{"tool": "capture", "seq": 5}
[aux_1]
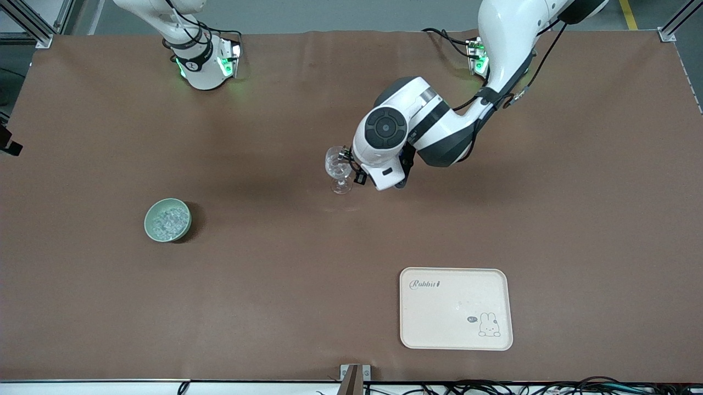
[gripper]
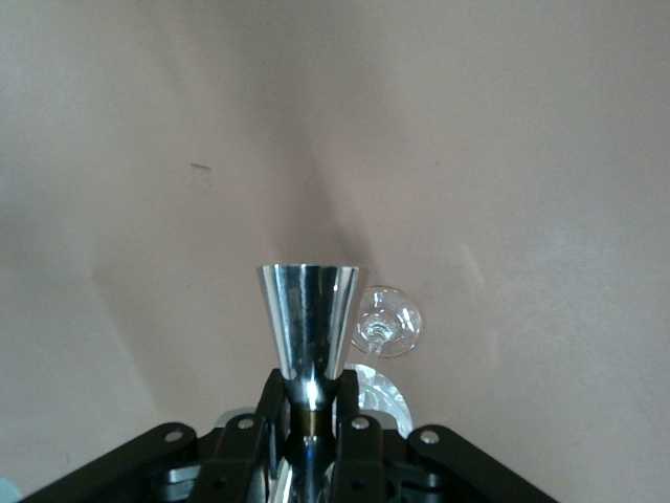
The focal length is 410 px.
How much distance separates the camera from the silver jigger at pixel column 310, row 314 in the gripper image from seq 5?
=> Around 13.1 centimetres
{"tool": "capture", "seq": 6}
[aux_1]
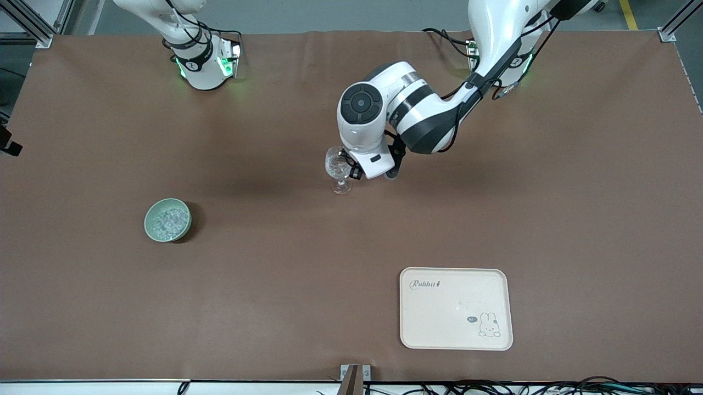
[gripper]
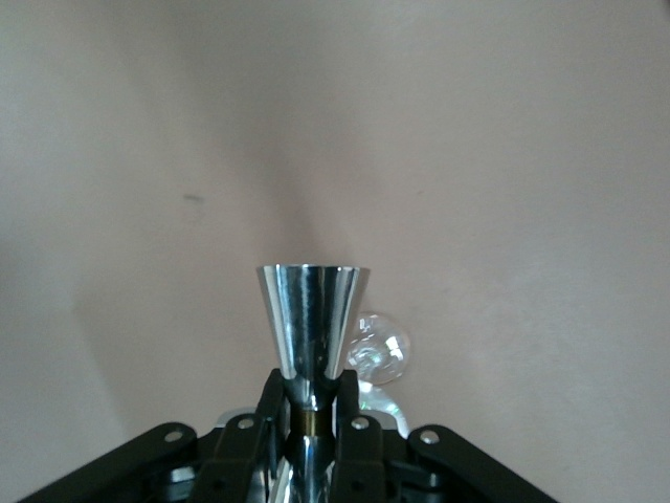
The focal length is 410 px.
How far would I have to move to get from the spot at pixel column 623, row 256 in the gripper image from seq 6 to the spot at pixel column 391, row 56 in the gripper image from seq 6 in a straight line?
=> Around 23.5 centimetres
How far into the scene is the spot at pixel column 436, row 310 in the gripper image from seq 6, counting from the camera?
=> Around 34.4 centimetres
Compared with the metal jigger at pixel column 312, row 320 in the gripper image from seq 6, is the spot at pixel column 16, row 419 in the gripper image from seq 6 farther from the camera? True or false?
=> True
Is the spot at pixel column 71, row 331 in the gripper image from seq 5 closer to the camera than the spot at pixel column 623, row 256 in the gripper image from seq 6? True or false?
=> False
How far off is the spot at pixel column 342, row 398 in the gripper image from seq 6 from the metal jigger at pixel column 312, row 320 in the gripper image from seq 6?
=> Around 2.9 centimetres
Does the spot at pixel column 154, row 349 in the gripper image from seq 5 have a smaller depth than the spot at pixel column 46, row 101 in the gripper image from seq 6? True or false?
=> False
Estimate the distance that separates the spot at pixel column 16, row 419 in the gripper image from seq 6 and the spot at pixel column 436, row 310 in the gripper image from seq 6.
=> Around 48.8 centimetres
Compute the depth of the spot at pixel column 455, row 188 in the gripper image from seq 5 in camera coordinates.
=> Around 30.8 centimetres
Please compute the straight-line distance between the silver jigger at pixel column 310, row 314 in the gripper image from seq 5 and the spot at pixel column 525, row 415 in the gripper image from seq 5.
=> Around 30.7 centimetres
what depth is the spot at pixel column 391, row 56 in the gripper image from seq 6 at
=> Around 31.1 centimetres
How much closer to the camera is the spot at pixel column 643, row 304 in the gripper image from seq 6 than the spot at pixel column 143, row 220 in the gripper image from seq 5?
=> 7.8 centimetres
